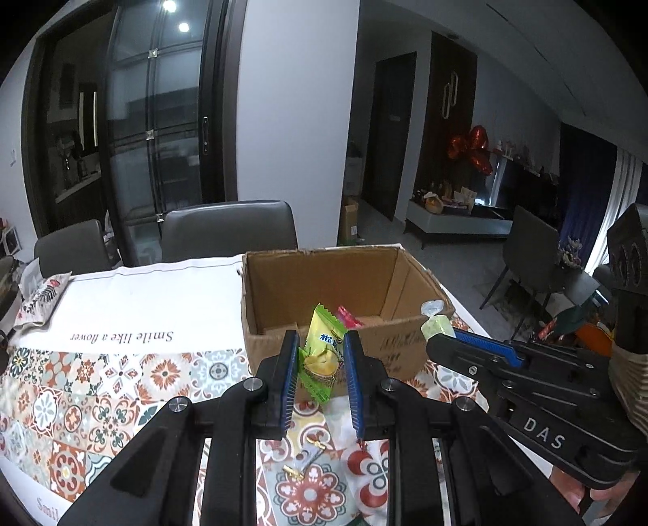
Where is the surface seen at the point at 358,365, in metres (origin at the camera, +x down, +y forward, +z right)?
(0.036, 0.095, 0.015)

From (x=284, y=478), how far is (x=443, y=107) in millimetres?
2747

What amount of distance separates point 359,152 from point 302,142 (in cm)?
247.9

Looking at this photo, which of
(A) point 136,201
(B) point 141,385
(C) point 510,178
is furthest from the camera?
(C) point 510,178

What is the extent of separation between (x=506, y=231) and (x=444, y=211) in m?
1.260

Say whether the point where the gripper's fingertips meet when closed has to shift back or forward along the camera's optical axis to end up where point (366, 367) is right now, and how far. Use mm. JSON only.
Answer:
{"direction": "back", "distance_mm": 37}

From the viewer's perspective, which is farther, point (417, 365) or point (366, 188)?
point (366, 188)

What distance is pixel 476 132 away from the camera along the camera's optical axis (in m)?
1.988

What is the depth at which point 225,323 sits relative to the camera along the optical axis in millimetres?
414

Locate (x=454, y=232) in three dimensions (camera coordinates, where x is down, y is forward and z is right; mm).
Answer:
(-444, 2297, 1383)

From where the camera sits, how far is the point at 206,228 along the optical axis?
0.600 metres

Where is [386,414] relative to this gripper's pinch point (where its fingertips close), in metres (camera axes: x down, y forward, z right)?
(0.010, -0.061, 0.021)

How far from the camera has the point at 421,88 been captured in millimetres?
1829

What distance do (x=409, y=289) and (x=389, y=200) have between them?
2764mm

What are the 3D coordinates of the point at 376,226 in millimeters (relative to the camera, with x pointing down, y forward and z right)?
(-538, 2688, 618)

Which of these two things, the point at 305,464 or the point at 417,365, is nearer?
the point at 305,464

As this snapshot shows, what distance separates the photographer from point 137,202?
115.6 cm

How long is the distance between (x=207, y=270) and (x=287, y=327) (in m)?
0.270

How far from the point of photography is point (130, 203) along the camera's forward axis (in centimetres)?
114.0

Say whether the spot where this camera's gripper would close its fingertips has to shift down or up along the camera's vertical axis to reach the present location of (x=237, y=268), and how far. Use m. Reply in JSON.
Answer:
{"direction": "up", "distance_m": 0.050}

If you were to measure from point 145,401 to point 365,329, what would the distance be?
1.073 feet

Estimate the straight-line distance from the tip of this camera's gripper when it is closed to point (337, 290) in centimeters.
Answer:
25.6

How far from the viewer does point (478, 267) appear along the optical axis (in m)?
2.118

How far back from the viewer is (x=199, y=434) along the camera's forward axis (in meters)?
0.064

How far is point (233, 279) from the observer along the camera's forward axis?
0.521 metres

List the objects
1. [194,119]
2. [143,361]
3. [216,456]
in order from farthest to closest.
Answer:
[194,119], [143,361], [216,456]
